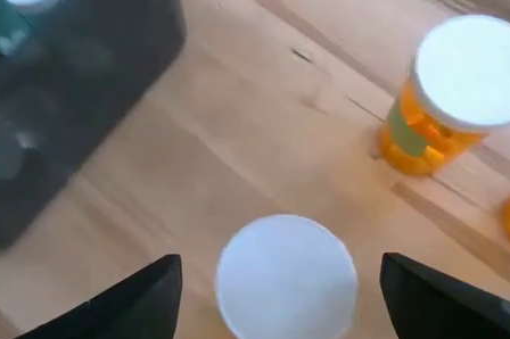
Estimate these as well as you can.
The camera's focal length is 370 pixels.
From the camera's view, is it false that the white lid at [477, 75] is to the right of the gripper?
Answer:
No
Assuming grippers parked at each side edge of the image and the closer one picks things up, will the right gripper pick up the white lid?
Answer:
Yes
